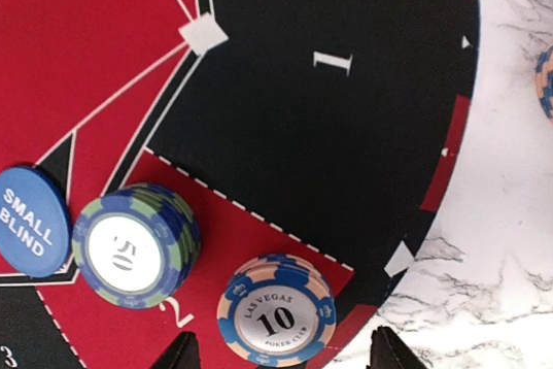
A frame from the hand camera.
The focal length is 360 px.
If I wanted my jaws lined up with the blue disc located at (28, 211), how far would I slide sideways? Roughly is fine.
Answer: Left: 10 cm
Determine the axial distance between the fingertips and the blue disc located at (28, 211). Roughly is fine.
Answer: 4 cm
